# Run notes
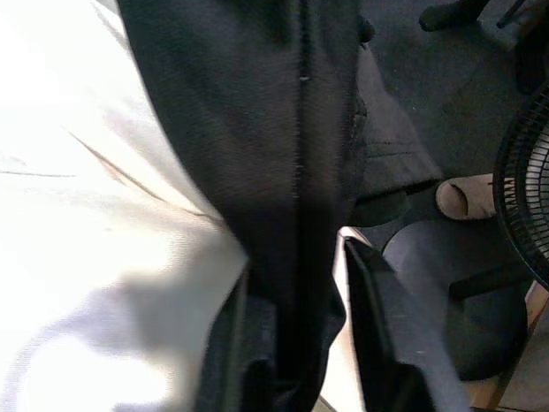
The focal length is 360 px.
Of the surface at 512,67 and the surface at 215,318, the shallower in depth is the surface at 215,318.
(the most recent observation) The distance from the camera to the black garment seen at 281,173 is 7.7 cm.
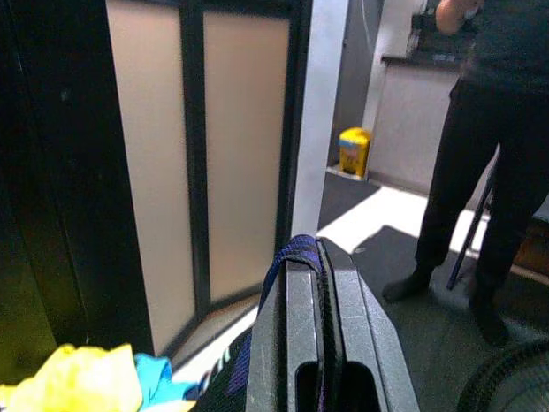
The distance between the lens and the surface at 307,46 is 96.4 cm.
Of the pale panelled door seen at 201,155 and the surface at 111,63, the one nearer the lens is the surface at 111,63.
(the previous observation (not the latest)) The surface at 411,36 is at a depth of 92.1 cm.
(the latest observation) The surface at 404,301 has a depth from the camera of 121.7 cm.
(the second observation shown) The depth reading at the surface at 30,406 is 32.5 cm.
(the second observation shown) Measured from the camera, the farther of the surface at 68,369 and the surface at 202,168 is the surface at 202,168.
